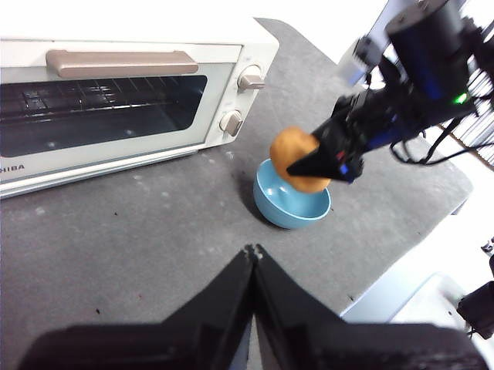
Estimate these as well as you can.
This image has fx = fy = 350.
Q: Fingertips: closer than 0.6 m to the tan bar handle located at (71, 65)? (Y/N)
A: Y
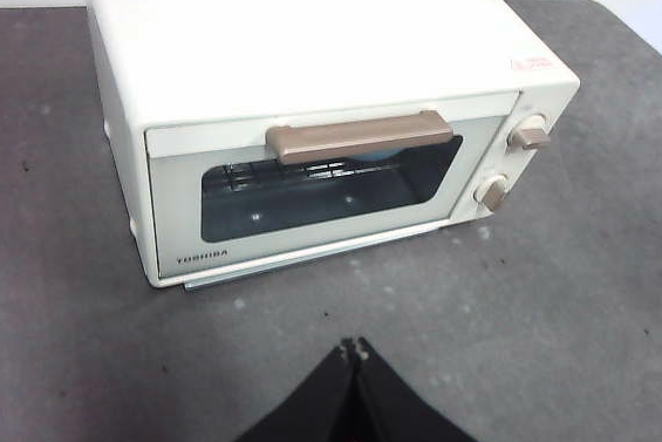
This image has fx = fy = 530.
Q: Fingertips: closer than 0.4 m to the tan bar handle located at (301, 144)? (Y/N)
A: Y
